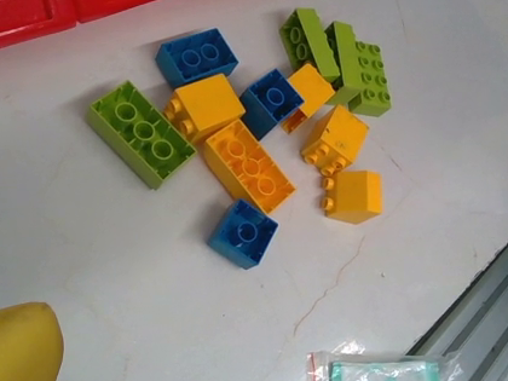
Question: Would the long lime green brick at pixel (125, 119) sit on the left once the photo is rotated through 180 degrees?
Answer: no

Question: Measuring the small blue brick at pixel (197, 56)'s sideways offset from the gripper along the camera's right-to-left axis, is it negative or positive?
Answer: positive

Question: In standard image pixel coordinates, would the check x(the orange-yellow brick at pixel (243, 167)) < x(the long lime green brick at pixel (125, 119)) pass?
Answer: no

Question: Once the picture is rotated 180 degrees, which would have the larger top-origin y pixel value, the long lime green brick at pixel (125, 119) or the small blue brick at pixel (197, 56)?
Answer: the small blue brick

